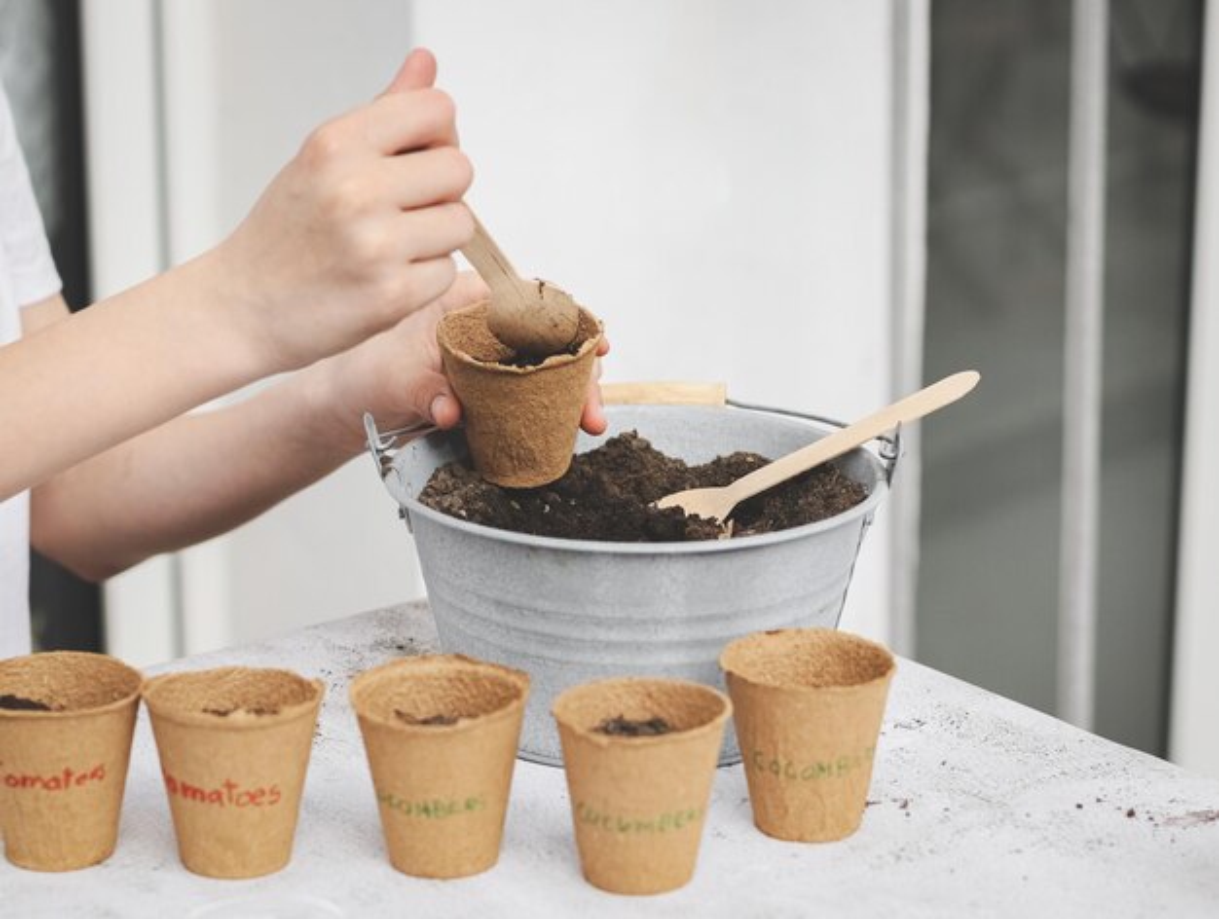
Estimate the distance between the camera and the metal bucket at <631, 581>. [inches] Answer: 35.2 inches
Does the camera see the peat pot with green writing at <441, 758> at a greater distance than the wooden spoon at <820, 448>? True or false? Answer: False
Depth ordering question: the point at <156, 402> in front of the point at <594, 441> relative to the camera? True or false? Answer: True
i need the depth for the point at <953, 701>
[inches] Answer: 39.0 inches
The point at <762, 555> is how far from the camera, in inches? Answer: 35.4 inches
The metal bucket at <631, 581> from the peat pot with green writing at <441, 758>, distance, in inches? Answer: 4.4 inches
